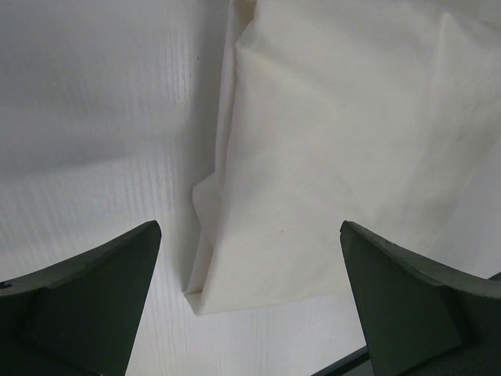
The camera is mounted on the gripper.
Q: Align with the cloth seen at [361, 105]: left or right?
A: Right.
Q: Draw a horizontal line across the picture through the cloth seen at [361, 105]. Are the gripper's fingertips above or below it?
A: Below.
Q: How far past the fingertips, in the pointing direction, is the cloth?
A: About 10.6 centimeters.
